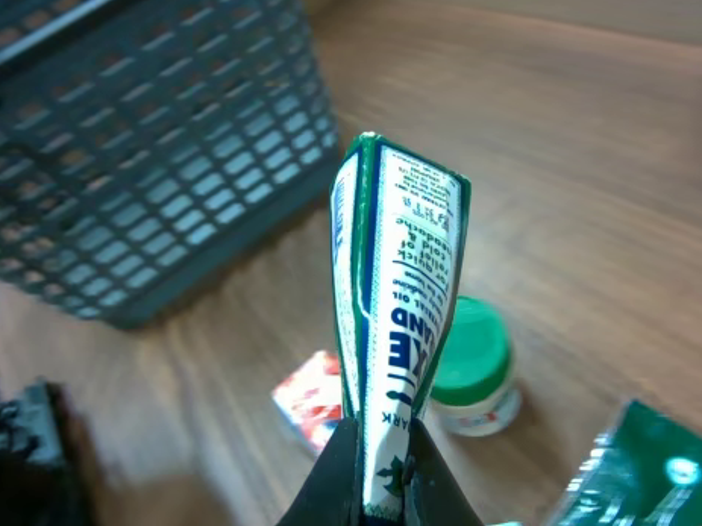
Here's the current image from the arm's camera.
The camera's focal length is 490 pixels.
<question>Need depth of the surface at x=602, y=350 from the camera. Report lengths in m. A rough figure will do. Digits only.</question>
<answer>0.34</answer>
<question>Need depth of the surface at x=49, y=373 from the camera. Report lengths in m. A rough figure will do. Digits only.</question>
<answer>0.54</answer>
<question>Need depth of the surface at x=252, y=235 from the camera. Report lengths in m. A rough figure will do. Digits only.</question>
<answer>0.55</answer>
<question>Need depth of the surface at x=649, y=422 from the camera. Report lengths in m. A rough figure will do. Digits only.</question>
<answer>0.29</answer>
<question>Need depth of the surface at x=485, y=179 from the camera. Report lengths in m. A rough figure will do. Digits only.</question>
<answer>0.49</answer>
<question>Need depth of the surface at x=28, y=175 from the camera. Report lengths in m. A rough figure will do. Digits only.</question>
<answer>0.38</answer>
